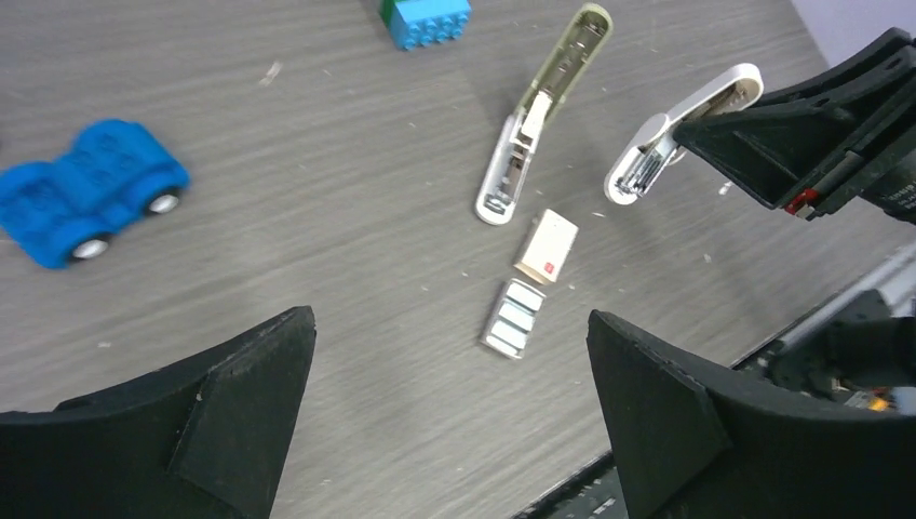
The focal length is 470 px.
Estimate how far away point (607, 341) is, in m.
0.130
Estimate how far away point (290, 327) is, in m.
0.126
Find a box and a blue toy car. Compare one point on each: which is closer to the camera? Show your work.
Box: pixel (548, 243), depth ≈ 37.7 cm
Blue toy car: pixel (75, 197), depth ≈ 26.2 cm
Compare the depths: 26.2 < 37.7
Answer: blue toy car
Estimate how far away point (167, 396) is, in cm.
7.6
